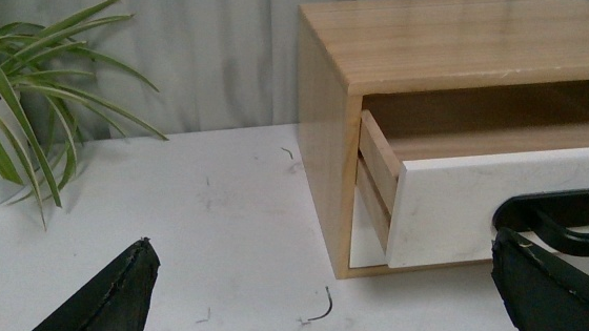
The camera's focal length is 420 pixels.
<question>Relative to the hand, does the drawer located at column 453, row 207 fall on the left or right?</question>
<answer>My answer: right.</answer>
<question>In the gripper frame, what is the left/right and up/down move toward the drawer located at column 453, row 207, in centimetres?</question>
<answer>You'd move 9.6 cm right and 8.5 cm down.</answer>
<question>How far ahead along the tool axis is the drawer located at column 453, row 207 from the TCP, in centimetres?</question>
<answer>Still 11.6 cm.</answer>
